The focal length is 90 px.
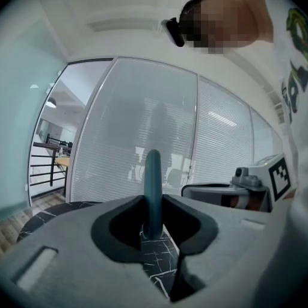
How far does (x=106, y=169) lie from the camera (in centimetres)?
75.6

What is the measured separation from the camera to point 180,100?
0.89 m

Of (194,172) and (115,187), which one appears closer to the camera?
(115,187)

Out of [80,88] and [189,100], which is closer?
[189,100]

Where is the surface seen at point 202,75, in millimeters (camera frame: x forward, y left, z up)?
(943, -672, 1104)

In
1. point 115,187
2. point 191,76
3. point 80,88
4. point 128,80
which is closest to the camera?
point 115,187

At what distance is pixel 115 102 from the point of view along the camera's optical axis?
2.630ft

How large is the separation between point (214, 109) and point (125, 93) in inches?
42.59

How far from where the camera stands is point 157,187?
11.1cm

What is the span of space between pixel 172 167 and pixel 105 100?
955 mm

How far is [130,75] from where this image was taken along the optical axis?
0.84 m

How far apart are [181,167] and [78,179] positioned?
99.3 centimetres

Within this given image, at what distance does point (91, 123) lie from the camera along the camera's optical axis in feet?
2.49

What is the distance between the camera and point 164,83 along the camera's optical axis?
2.884 feet

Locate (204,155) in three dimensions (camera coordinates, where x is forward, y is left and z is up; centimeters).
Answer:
(87.4, -53.0, -1.0)

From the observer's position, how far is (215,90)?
3.205 ft

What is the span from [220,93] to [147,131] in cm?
123.1
